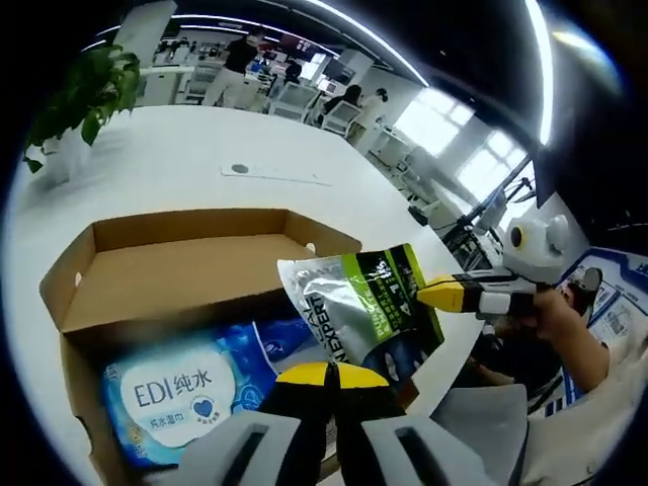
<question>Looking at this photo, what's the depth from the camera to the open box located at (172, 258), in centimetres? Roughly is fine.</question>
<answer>18 cm</answer>
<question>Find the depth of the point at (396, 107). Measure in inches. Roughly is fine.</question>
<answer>157 in</answer>
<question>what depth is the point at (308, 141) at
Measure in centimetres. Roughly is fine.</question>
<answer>75 cm</answer>
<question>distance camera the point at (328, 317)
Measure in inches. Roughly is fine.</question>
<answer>5 in</answer>
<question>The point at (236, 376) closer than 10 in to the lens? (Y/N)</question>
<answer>Y</answer>
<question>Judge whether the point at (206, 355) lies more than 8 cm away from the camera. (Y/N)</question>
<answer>Y</answer>
